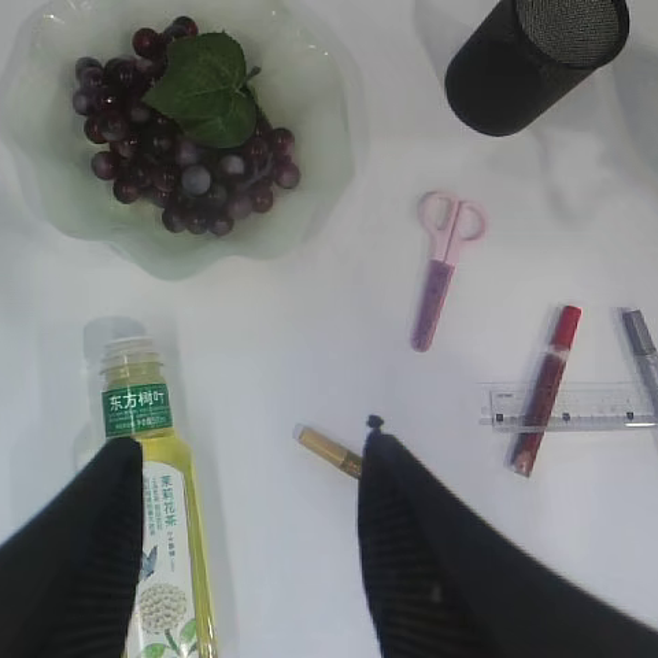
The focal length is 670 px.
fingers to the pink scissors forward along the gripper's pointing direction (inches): 15.7
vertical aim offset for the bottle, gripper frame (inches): 8.8 down
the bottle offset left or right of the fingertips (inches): 1.6 to the left
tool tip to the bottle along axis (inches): 7.2
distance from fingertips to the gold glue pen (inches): 13.6
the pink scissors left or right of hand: right
